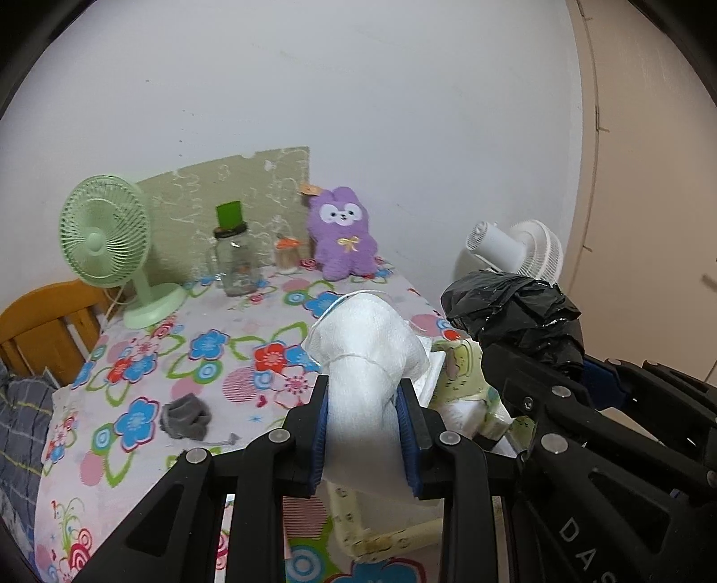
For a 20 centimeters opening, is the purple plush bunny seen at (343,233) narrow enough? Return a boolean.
True
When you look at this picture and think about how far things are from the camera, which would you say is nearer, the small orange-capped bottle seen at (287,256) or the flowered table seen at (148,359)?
flowered table
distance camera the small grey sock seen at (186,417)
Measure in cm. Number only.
24.3
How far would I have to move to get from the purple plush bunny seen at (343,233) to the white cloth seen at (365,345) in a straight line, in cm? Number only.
49.1
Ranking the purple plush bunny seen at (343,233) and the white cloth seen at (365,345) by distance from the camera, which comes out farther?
purple plush bunny
